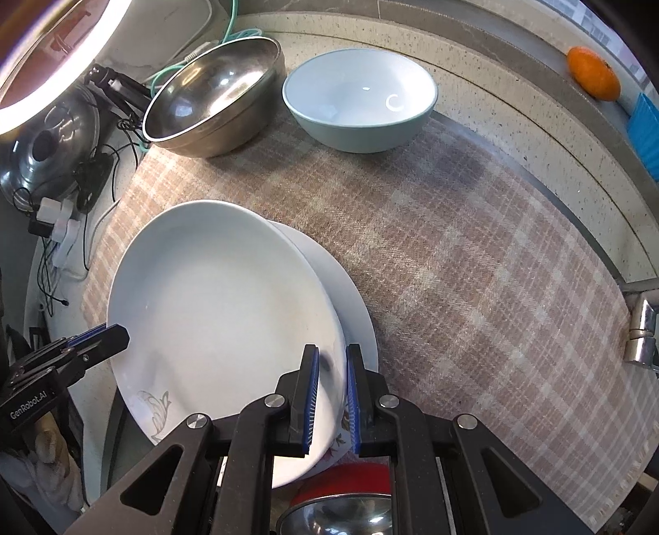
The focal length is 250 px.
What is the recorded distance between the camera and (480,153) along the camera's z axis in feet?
0.56

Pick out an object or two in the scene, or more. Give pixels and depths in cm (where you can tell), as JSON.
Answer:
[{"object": "steel bowl", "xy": [214, 98], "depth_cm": 18.6}, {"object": "tap", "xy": [640, 329]}, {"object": "pale green bowl", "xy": [358, 98], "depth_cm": 16.5}]

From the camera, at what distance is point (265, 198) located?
0.20m

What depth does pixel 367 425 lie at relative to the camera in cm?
7.1

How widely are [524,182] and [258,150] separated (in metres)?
0.24

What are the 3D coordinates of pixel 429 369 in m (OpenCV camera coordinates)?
(0.068, 0.058, 0.160)

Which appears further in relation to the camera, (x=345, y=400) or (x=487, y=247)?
(x=487, y=247)

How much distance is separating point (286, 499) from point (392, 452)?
188 millimetres

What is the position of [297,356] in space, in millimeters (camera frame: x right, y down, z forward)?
(-18, 39, 136)

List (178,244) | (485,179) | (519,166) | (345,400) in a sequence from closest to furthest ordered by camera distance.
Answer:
(345,400) < (178,244) < (485,179) < (519,166)

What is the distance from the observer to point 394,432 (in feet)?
0.22

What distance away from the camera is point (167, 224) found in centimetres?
13.6

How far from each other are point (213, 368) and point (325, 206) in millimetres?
140

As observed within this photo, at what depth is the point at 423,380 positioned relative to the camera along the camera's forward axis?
0.16 m

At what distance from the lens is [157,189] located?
0.751ft

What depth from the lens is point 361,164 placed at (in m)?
0.19

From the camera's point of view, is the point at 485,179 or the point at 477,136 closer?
the point at 485,179

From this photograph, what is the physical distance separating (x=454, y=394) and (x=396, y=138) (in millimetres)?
180
